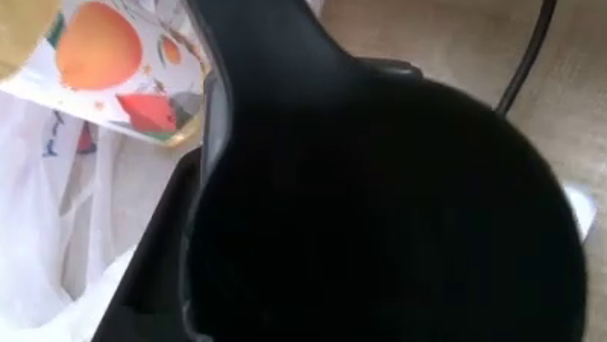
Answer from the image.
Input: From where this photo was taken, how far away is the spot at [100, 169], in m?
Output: In camera coordinates, the spot at [100, 169] has a depth of 0.31 metres.
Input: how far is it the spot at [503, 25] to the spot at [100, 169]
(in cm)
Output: From the spot at [503, 25] to the spot at [100, 169] it is 24 centimetres.
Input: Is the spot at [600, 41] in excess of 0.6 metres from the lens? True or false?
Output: false
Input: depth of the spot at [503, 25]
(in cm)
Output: The camera is separated from the spot at [503, 25] by 24 centimetres.
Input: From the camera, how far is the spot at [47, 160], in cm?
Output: The camera sees the spot at [47, 160] at a depth of 30 centimetres.
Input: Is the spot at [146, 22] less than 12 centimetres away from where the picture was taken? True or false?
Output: false
